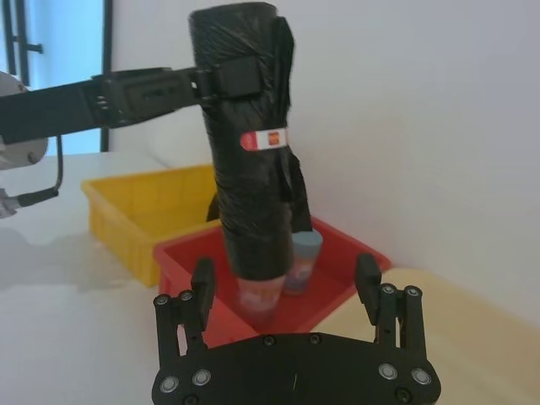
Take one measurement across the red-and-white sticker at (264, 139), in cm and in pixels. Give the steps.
Actual span: about 2.7 cm
Edges: (240, 142), (286, 137)
Apparent span = sqrt((286 - 240)^2 + (142 - 137)^2) = 46 px
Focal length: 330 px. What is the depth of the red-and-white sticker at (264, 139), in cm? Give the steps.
Depth = focal length * actual span / apparent span = 330 * 2.7 / 46 = 19.4 cm
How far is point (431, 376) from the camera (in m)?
0.100
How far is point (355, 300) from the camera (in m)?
0.333
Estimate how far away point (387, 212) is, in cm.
42.6
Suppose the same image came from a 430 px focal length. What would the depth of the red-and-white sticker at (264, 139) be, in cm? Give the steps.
Depth = focal length * actual span / apparent span = 430 * 2.7 / 46 = 25.2 cm
